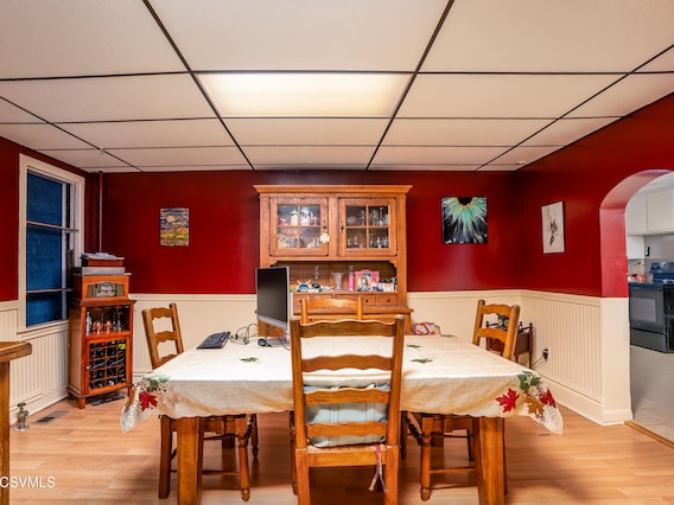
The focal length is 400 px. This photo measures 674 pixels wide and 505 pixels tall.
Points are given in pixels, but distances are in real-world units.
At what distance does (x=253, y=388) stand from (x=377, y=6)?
1.63 metres

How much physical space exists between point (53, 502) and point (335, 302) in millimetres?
1953

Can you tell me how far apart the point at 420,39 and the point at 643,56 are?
1128 mm

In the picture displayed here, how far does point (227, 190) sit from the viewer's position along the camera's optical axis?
14.0ft

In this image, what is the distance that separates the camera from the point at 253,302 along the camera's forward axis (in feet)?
13.7

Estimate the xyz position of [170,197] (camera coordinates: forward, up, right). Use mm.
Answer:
(4264, 584, -1766)

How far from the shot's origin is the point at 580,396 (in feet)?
11.0

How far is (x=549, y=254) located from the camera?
3866mm

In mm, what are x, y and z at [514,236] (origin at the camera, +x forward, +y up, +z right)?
(4461, 175, 1944)

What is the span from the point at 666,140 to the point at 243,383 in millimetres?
2883

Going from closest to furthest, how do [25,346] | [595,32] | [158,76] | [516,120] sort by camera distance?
[25,346], [595,32], [158,76], [516,120]

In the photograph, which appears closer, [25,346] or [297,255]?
[25,346]

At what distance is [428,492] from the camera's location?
6.84 ft

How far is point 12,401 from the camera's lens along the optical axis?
10.2 feet

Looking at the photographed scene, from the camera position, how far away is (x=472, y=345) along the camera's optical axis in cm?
245

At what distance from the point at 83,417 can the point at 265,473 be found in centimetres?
184

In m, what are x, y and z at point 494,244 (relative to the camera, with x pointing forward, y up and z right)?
(4.43, 0.08, 1.71)

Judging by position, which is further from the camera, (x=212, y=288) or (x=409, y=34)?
(x=212, y=288)

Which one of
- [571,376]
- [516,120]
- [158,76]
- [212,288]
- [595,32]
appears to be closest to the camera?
[595,32]

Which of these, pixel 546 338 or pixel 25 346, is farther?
pixel 546 338

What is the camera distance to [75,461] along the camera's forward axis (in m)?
2.49

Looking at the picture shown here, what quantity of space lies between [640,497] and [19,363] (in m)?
4.25

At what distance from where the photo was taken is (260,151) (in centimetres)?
352
